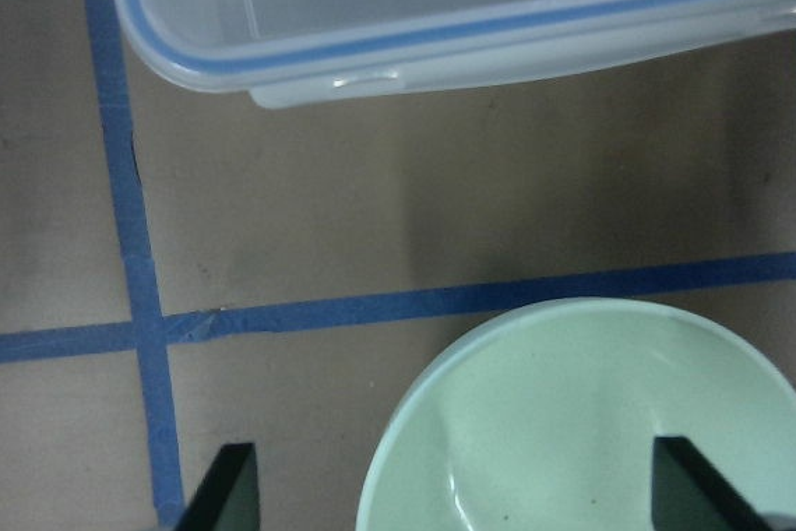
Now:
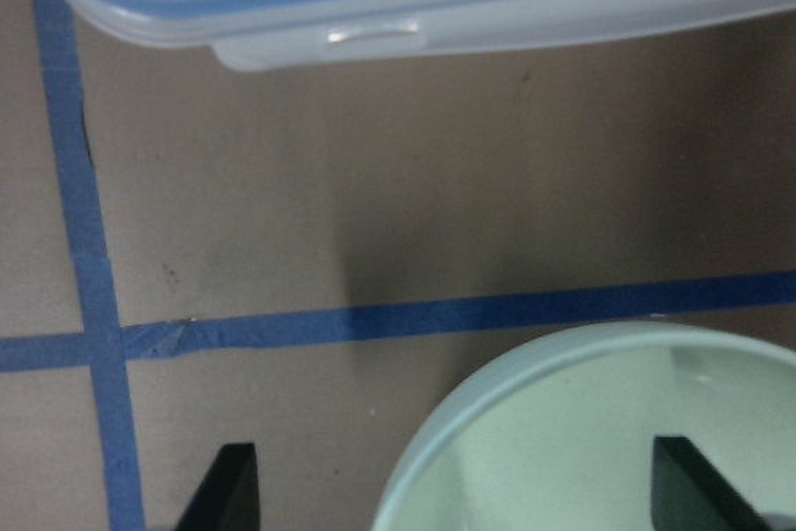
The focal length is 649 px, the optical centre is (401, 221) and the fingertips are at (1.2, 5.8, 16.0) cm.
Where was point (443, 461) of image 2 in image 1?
[428, 421]
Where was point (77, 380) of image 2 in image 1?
[126, 362]
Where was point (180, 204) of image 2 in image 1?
[212, 214]
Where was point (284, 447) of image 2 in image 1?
[298, 416]
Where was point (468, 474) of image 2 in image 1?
[450, 432]
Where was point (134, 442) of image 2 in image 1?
[173, 413]
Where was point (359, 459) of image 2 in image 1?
[361, 424]
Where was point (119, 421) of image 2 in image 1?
[160, 396]
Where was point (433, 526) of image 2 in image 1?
[422, 480]
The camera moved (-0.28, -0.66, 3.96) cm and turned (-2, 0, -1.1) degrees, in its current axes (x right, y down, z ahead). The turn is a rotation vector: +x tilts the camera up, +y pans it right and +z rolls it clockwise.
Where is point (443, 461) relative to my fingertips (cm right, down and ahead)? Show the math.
Match in image 1: (428, 421)
Lens distortion: small
Without the rotation = (428, 421) rotated by (2, 0, 1.1) degrees = (424, 397)
Disparity in y = 397 - 461 = -64 px
Pixels from centre = 397 - 221 = 176 px
Depth = (focal length · move down - pixels from centre · move ahead) / disparity = (649 · (-0.66) - 176 · 3.96) / (-64) = (-428.34 - 696.96) / (-64) = -1125.3 / (-64) = 17.6 cm
Right of the camera = (x - centre x) · depth / focal length = (443 - 401) · 17.6 / 649 = 1.1 cm
Down from the camera = (y - centre y) · depth / focal length = (461 - 221) · 17.6 / 649 = 6.5 cm
From the fingertips = (right, down, depth) - fingertips = (1.1, 6.5, 17.6) - (1.2, 5.8, 16.0) = (-0.1, 0.7, 1.6) cm
Between the fingers? maybe
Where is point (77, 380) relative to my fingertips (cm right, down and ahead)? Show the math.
Match in image 1: (126, 362)
Lens distortion: small
Without the rotation = (126, 362) rotated by (2, 0, 1.1) degrees = (125, 333)
Disparity in x = 125 - 77 = 48 px
Pixels from centre = 125 - 401 = -276 px
Depth = (focal length · move right - pixels from centre · move ahead) / disparity = (649 · (-0.28) - (-276) · 3.96) / 48 = (-181.72 - (-1092.96)) / 48 = 911.24 / 48 = 19.0 cm
Right of the camera = (x - centre x) · depth / focal length = (77 - 401) · 19.0 / 649 = -9.5 cm
Down from the camera = (y - centre y) · depth / focal length = (380 - 221) · 19.0 / 649 = 4.7 cm
From the fingertips = (right, down, depth) - fingertips = (-9.5, 4.7, 19.0) - (1.2, 5.8, 16.0) = (-10.7, -1.1, 3.0) cm
Between the fingers? no
